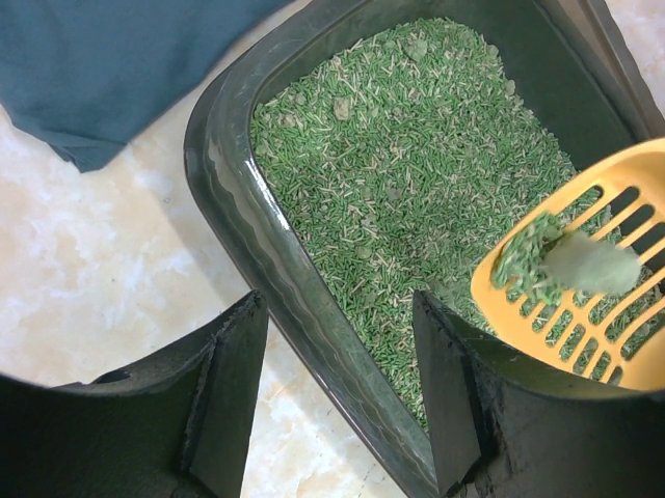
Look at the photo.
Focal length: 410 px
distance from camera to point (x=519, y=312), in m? 0.174 meters.
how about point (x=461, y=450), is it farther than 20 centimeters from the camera No.
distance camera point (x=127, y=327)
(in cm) 26.7 centimeters.
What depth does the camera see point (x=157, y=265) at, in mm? 272 millimeters.
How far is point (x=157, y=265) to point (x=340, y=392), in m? 0.150 meters.
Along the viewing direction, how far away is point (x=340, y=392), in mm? 219 millimeters.
